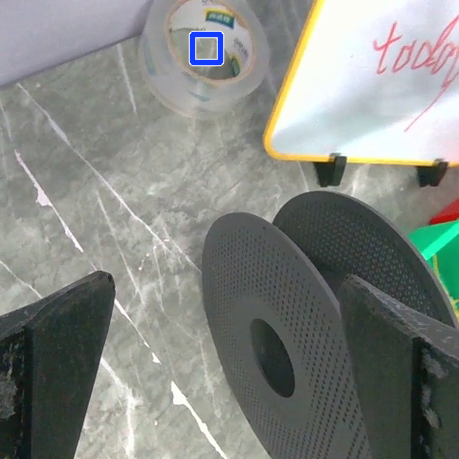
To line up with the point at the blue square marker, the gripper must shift left.
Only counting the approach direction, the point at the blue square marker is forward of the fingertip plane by 12 in.
